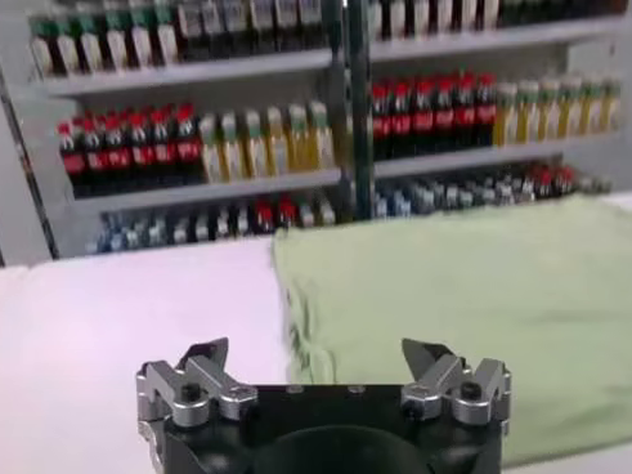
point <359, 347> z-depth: 41 cm
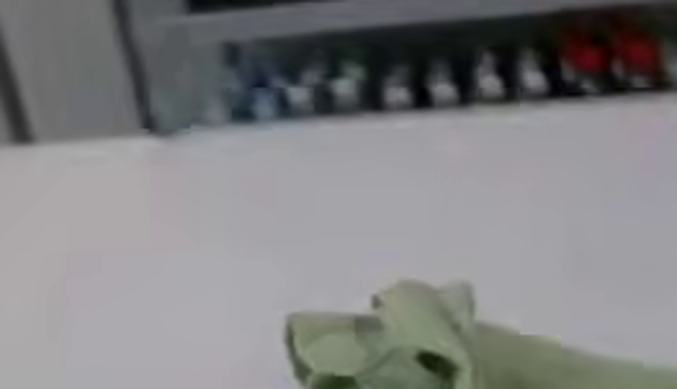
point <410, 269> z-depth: 42 cm
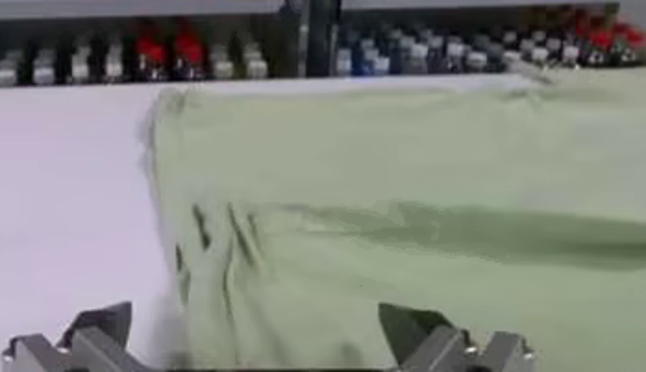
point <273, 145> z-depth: 41 cm
